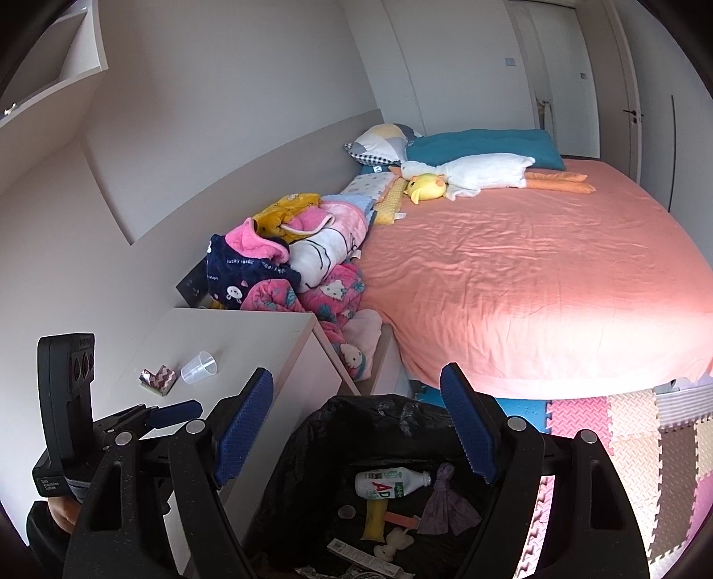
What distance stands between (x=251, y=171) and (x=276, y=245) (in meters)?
0.474

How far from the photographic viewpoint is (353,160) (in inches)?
66.63

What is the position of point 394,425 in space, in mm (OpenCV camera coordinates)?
(53, 183, 365)

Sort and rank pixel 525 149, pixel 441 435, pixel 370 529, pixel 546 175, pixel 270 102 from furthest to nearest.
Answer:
pixel 525 149
pixel 546 175
pixel 270 102
pixel 370 529
pixel 441 435

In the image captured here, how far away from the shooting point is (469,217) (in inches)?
41.69

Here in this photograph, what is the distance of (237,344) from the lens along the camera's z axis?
0.432 metres

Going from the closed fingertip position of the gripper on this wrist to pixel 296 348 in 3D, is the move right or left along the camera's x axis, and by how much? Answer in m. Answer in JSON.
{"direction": "left", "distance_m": 0.091}

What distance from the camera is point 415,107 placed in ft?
7.013

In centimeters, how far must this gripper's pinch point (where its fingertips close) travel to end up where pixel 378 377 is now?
60.5

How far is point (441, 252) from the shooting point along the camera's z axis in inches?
36.52

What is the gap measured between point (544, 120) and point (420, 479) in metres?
4.114

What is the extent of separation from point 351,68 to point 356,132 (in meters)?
0.693

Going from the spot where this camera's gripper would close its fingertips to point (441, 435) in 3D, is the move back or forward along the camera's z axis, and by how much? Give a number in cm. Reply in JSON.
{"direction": "forward", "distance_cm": 19.7}

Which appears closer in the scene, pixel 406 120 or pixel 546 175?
pixel 546 175

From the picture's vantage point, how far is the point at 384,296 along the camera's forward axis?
828 millimetres

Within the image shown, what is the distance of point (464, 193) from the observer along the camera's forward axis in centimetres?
122.0

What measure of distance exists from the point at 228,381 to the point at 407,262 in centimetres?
72.1

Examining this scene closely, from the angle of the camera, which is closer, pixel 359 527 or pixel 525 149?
pixel 359 527

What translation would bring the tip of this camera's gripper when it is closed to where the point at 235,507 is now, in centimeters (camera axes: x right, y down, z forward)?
(-15.7, 22.9, 12.0)

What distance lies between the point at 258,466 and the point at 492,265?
2.742 feet

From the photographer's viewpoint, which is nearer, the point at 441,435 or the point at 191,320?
the point at 441,435

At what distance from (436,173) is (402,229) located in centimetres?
46.0

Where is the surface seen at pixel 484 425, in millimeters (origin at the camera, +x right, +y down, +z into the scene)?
(40, 40, 73)

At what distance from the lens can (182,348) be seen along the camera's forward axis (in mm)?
476

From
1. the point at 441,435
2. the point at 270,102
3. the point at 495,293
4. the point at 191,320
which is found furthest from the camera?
the point at 270,102

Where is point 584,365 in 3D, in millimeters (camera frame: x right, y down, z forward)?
(693, 201, 603)

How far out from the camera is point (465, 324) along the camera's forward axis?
72.3cm
